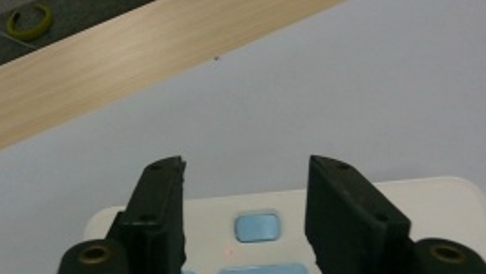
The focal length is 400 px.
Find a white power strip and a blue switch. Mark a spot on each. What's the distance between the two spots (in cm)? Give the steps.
White power strip: at (441, 201), depth ~ 15.8 cm
Blue switch: at (258, 227), depth ~ 16.2 cm
Difference in the image plane ~ 7.3 cm
Depth difference = 16.2 - 15.8 = 0.4 cm
Straight-line distance = sqrt(difference in the image plane**2 + depth difference**2) = sqrt(7.3**2 + 0.4**2) = 7.3 cm
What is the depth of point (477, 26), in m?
0.24
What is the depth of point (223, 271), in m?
0.15
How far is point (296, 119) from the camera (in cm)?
22.0
